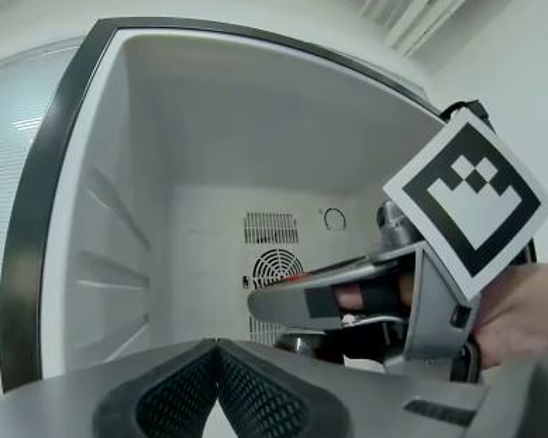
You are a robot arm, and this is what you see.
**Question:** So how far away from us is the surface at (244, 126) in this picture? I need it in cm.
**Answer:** About 20.5 cm

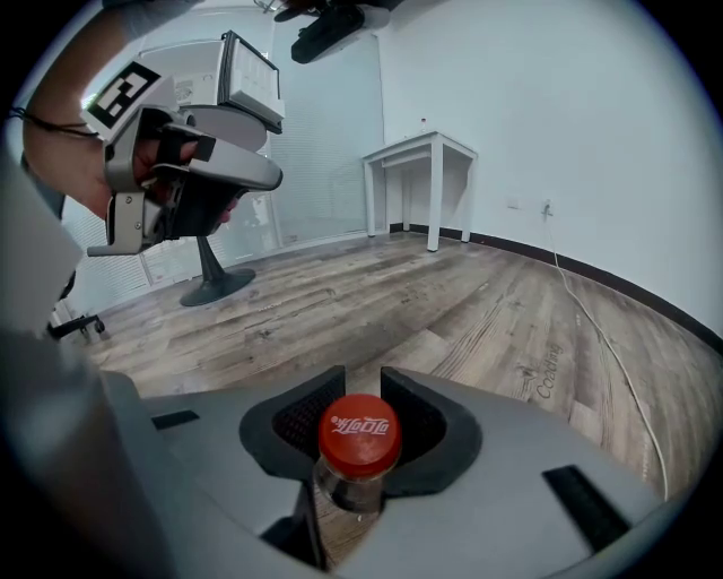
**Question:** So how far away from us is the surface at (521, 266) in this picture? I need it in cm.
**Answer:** About 80.2 cm

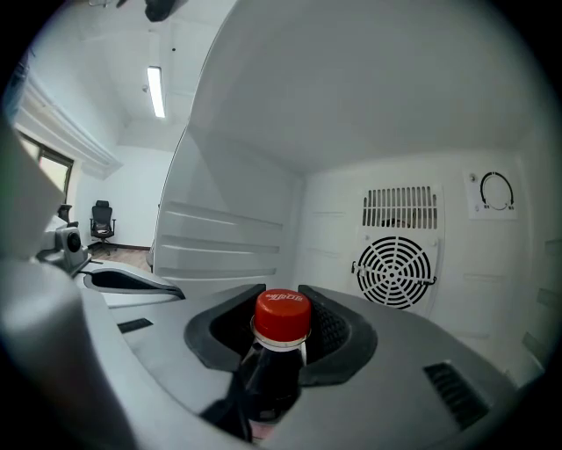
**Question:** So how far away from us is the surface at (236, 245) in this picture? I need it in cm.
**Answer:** About 18.5 cm

